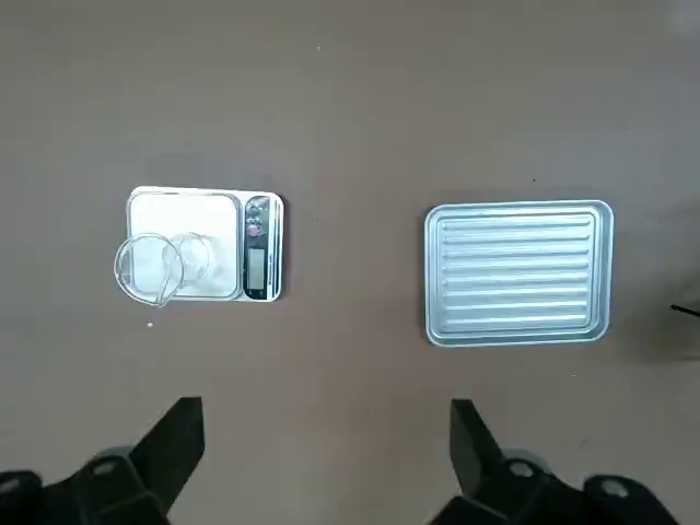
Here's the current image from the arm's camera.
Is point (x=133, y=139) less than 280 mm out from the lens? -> No.
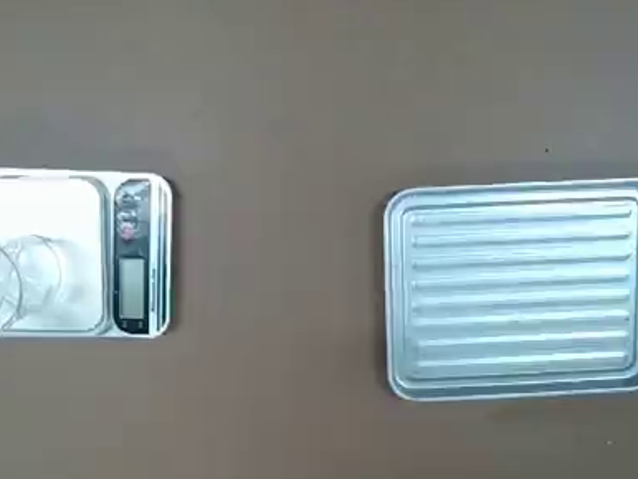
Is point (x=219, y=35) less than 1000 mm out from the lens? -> Yes.
